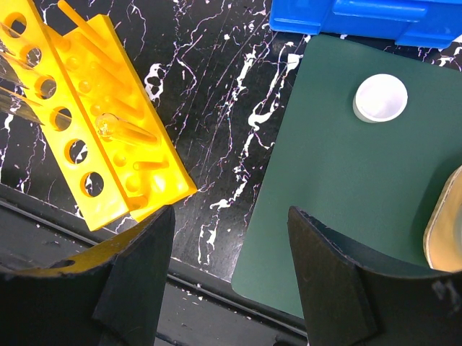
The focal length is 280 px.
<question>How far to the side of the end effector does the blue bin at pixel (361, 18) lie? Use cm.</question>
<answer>right: 12 cm</answer>
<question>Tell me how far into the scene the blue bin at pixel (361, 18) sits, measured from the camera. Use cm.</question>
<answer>26 cm</answer>
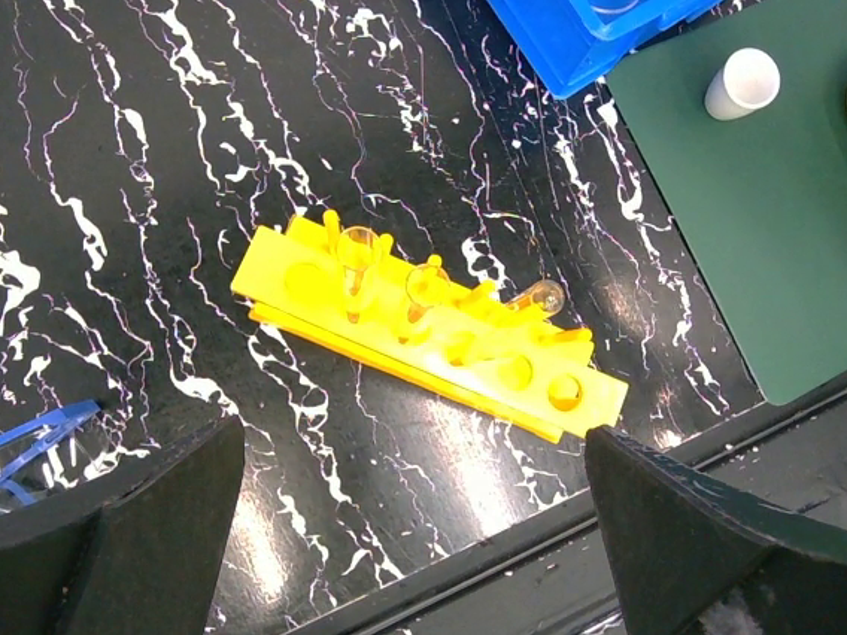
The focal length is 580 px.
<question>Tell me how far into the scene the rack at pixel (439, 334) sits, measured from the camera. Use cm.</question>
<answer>32 cm</answer>
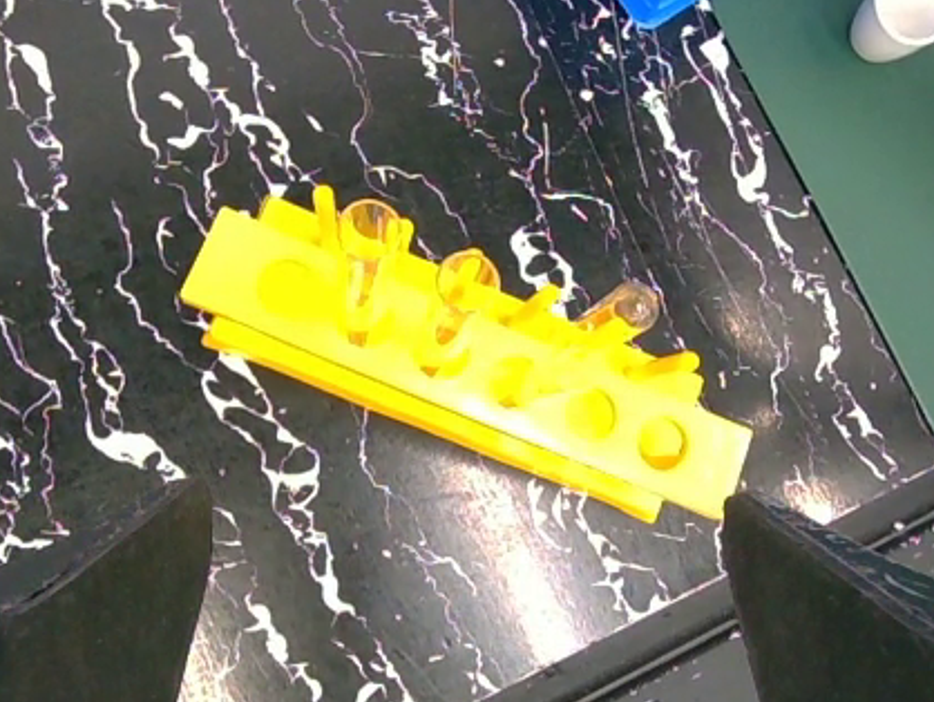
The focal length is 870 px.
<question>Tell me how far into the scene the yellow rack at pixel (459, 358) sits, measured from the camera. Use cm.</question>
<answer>33 cm</answer>
